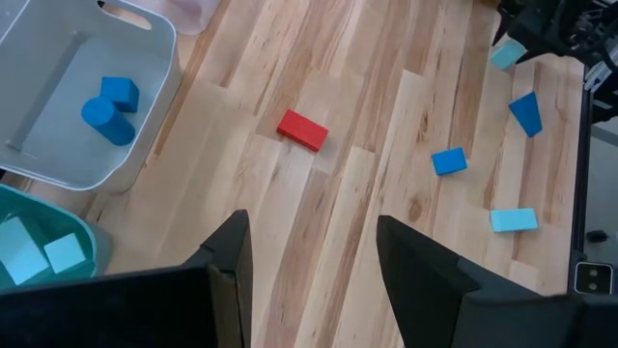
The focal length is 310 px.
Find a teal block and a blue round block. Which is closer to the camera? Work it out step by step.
Teal block: pixel (518, 218), depth ≈ 42.9 cm
Blue round block: pixel (101, 115), depth ≈ 30.7 cm
Comparison: 30.7 < 42.9
Answer: blue round block
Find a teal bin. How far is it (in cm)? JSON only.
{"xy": [59, 222], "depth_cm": 32.9}
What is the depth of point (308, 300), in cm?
36.8
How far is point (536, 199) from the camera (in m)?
0.463
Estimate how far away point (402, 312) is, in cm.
8.4
